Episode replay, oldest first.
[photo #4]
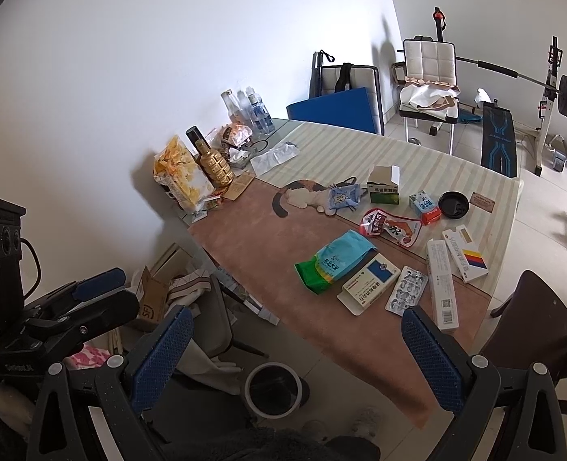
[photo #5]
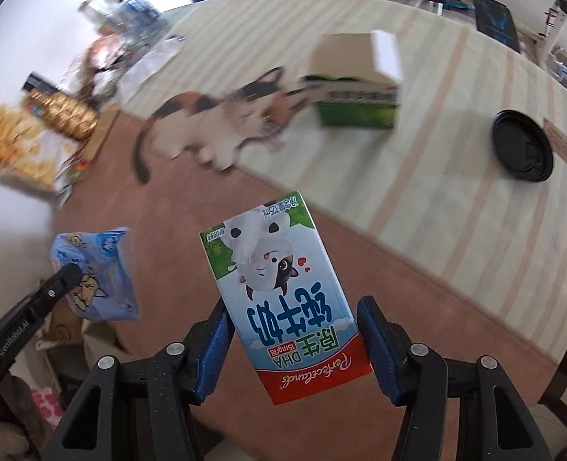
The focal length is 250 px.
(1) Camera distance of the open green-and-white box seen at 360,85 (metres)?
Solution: 0.177
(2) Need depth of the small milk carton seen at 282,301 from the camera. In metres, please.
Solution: 0.099
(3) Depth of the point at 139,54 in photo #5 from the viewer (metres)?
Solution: 0.459
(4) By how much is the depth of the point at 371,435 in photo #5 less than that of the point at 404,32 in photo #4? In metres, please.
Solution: 1.472
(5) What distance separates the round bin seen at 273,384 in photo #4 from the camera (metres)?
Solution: 0.946
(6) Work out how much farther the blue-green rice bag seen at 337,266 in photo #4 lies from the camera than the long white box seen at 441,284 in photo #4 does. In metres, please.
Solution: 0.115
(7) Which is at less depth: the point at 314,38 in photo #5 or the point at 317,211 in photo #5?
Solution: point at 317,211 in photo #5
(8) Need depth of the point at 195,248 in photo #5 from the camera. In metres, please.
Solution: 0.276
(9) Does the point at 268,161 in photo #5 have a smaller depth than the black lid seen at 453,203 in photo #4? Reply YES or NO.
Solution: YES
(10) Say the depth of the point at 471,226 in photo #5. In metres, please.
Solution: 0.190
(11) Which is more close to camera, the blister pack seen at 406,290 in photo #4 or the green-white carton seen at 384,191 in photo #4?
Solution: blister pack
